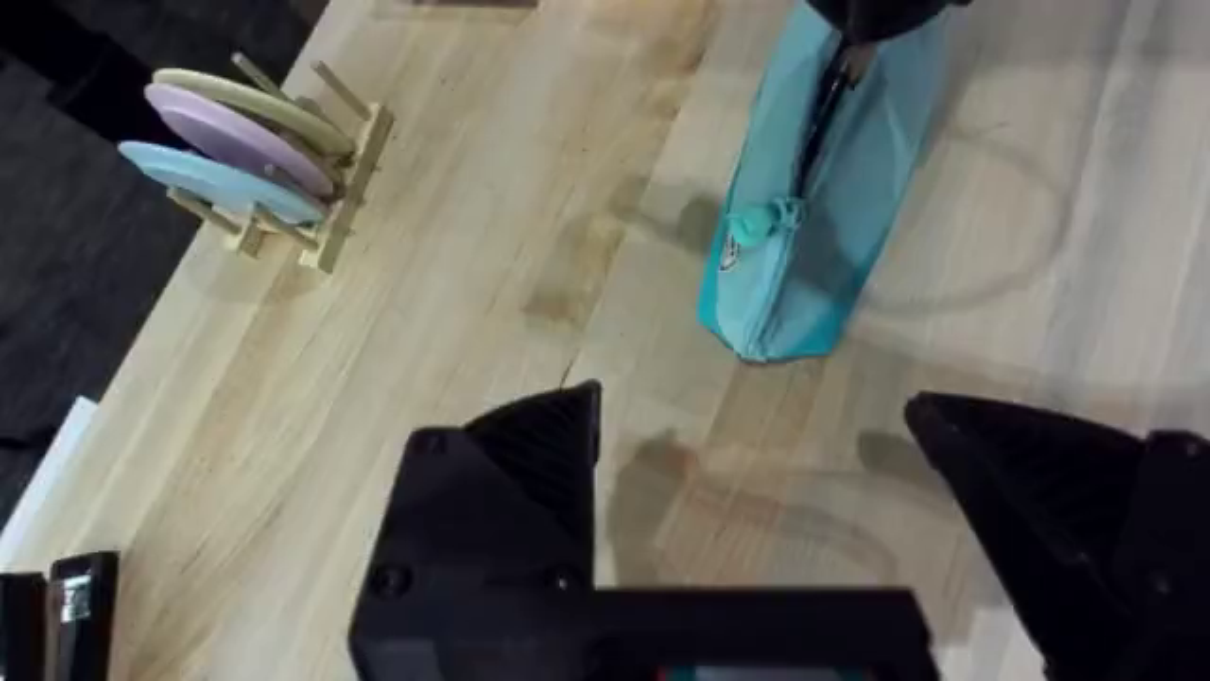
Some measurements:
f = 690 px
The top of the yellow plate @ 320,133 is 122 mm above the tabletop.
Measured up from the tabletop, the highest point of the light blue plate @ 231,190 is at 113 mm.
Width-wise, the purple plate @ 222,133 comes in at 29 mm.
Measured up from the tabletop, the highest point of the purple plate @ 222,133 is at 118 mm.
